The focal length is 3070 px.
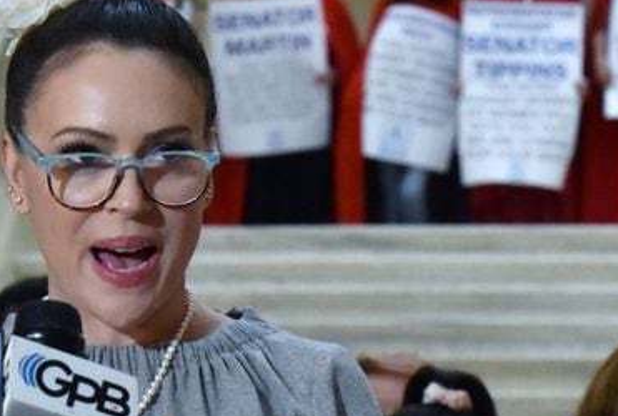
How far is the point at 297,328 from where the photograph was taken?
10268 millimetres

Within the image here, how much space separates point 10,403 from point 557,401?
702 centimetres

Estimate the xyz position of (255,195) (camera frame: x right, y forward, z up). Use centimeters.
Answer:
(-25, 1423, 6)

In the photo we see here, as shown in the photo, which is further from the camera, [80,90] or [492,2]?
[492,2]

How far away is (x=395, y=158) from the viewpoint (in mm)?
13239

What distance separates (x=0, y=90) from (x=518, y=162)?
2.71m

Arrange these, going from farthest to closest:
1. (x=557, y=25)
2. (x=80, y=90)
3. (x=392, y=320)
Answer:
(x=557, y=25)
(x=392, y=320)
(x=80, y=90)

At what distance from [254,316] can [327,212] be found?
34.0 feet

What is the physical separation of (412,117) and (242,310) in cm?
947

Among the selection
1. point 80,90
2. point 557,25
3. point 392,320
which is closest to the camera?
point 80,90

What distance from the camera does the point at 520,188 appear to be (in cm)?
1384

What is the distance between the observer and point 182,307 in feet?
11.7

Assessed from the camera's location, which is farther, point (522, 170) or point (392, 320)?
point (522, 170)

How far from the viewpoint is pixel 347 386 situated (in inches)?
142

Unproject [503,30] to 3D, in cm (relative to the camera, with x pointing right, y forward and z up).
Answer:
(82, 1297, 75)

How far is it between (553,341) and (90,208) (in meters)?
7.08

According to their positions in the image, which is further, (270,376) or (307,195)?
(307,195)

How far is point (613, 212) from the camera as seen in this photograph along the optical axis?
45.4ft

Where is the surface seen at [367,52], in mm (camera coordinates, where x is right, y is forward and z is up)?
(256, 13493, 684)

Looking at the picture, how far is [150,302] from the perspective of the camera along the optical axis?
11.3ft

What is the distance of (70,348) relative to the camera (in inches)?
115

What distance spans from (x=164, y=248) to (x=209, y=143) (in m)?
0.15

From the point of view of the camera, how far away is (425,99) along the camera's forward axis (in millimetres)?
13259
